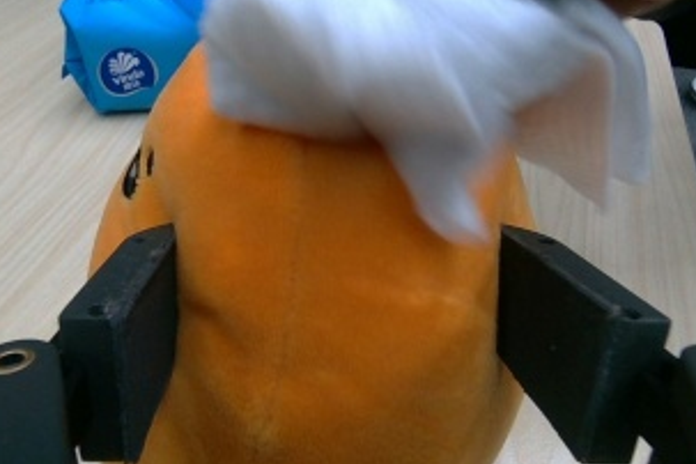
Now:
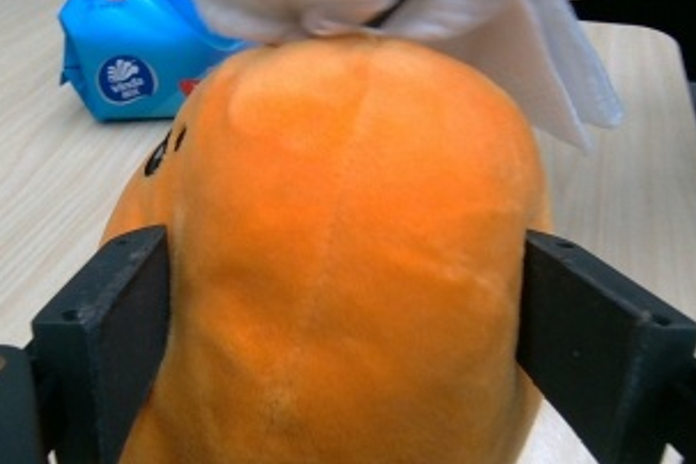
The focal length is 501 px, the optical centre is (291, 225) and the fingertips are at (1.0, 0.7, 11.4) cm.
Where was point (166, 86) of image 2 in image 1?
[166, 77]
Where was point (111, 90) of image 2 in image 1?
[112, 83]
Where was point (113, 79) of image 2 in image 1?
[115, 71]
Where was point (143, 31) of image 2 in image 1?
[143, 23]
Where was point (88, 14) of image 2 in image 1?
[88, 8]
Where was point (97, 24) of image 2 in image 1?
[97, 17]
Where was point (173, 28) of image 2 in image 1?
[172, 20]
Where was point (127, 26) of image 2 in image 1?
[127, 19]
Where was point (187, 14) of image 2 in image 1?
[186, 7]
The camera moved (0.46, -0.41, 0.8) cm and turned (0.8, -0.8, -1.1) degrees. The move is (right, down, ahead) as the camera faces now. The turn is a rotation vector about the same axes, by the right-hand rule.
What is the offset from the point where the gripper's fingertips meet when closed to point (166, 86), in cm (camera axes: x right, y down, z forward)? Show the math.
Match in image 1: (166, 77)
Lens distortion: small
Without the rotation = (166, 77) rotated by (-0.8, 0.8, 1.1) degrees = (177, 83)
Shift in x = 177 - 166 = 11 px
Pixels from centre = 177 - 291 = -114 px
Depth = (focal length × move right - pixels from centre × move ahead) / shift = (501 × 0.46 - (-114) × 0.8) / 11 = (230.46 - (-91.2)) / 11 = 321.66 / 11 = 29.2 cm
Right of the camera = (x - centre x) × depth / focal length = (166 - 291) × 29.2 / 501 = -7.3 cm
Down from the camera = (y - centre y) × depth / focal length = (86 - 225) × 29.2 / 501 = -8.1 cm
Offset = (right, down, depth) - fingertips = (-7.3, -8.1, 29.2) - (1.0, 0.7, 11.4) = (-8.3, -8.8, 17.8) cm
Would closing now pinch that exact spot? no
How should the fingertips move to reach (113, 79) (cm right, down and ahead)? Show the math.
Match in image 1: (115, 71)
Lens distortion: small
Without the rotation = (115, 71) rotated by (-0.8, 0.8, 1.1) degrees = (126, 76)
Shift in x = 126 - 113 = 13 px
Pixels from centre = 126 - 291 = -165 px
Depth = (focal length × move right - pixels from centre × move ahead) / shift = (501 × 0.46 - (-165) × 0.8) / 13 = (230.46 - (-132)) / 13 = 362.46 / 13 = 27.9 cm
Right of the camera ≈ -10.0 cm
Down from the camera ≈ -8.2 cm
Offset = (right, down, depth) - fingertips = (-10.0, -8.2, 27.9) - (1.0, 0.7, 11.4) = (-11.0, -8.9, 16.5) cm
Would closing now pinch that exact spot? no
